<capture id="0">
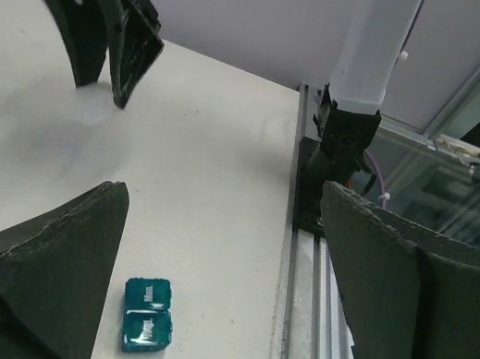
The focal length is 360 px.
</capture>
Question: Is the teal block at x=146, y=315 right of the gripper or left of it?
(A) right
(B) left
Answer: B

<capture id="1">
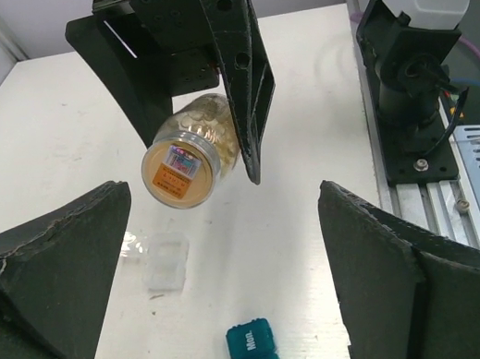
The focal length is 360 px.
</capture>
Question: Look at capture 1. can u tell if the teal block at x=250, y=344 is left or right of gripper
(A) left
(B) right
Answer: B

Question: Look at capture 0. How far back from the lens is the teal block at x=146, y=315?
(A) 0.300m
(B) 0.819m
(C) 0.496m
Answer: A

